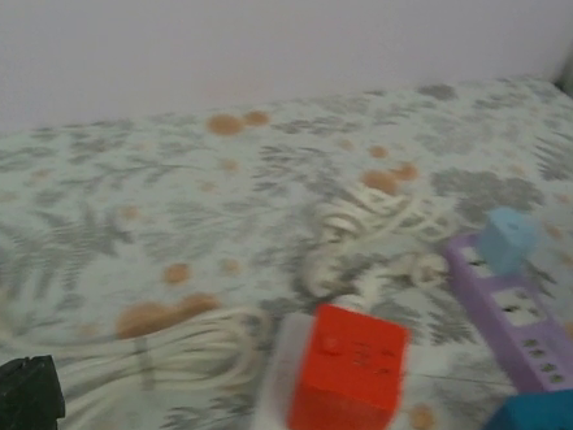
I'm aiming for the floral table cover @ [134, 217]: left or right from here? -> left
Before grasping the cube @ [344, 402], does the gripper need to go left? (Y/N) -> N
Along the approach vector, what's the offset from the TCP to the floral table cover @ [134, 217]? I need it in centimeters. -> approximately 36.8 cm
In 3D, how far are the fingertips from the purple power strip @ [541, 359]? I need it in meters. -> approximately 0.384 m
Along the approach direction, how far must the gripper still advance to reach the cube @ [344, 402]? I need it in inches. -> approximately 6.4 in
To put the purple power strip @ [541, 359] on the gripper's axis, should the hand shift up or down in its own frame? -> down
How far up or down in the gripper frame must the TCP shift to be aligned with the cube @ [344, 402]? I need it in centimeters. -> 17.4 cm down
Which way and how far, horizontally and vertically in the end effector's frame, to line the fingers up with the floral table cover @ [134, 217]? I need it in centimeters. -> 16.1 cm to the left and 16.8 cm down
